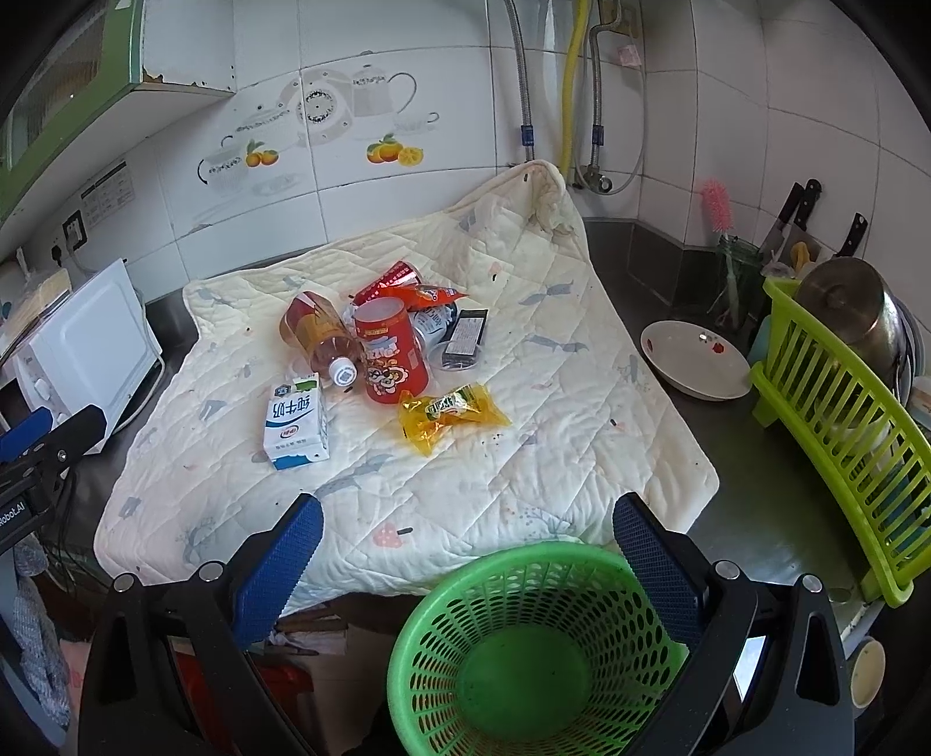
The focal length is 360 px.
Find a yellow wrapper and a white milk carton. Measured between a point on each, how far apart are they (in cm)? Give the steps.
Yellow wrapper: pixel (450, 414), depth ≈ 34.7 cm
White milk carton: pixel (295, 424), depth ≈ 34.2 cm
Offset across the image ≈ 16.2 cm
Depth offset = 34.7 - 34.2 = 0.5 cm
Total distance = √(offset across the image² + depth offset²) = √(16.2² + 0.5²) = 16.2 cm
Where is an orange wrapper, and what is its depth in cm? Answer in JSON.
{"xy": [432, 295], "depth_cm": 44.8}
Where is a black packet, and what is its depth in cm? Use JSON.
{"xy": [465, 338], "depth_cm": 47.9}
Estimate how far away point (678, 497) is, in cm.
28.1
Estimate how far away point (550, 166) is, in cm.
42.0
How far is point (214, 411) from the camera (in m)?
0.426
